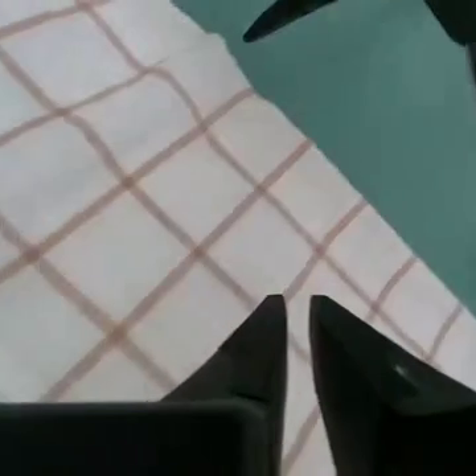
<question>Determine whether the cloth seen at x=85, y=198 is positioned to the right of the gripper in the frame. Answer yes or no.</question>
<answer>no</answer>
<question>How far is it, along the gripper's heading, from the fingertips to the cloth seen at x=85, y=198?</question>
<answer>12.0 cm</answer>
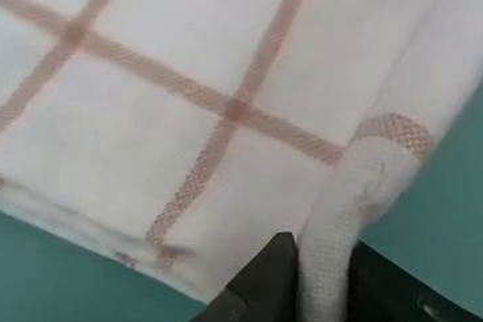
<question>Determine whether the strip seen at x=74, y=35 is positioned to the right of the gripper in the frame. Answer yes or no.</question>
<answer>no</answer>
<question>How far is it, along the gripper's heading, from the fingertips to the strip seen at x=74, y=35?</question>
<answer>5.8 cm</answer>
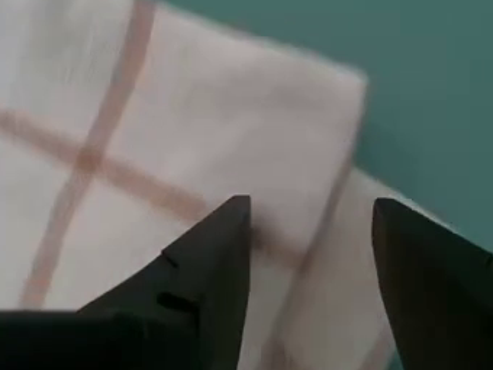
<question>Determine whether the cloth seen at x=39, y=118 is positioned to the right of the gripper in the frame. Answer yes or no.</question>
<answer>no</answer>
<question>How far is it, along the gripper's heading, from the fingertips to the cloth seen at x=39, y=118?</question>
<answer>3.4 cm</answer>
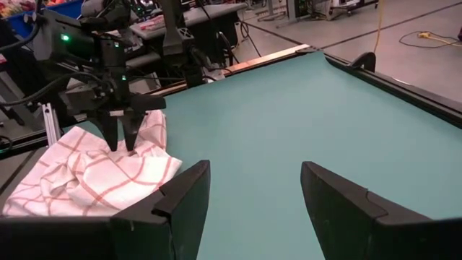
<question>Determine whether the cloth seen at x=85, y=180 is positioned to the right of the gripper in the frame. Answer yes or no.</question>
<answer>no</answer>
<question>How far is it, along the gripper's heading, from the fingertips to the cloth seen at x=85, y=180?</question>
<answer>21.0 cm</answer>
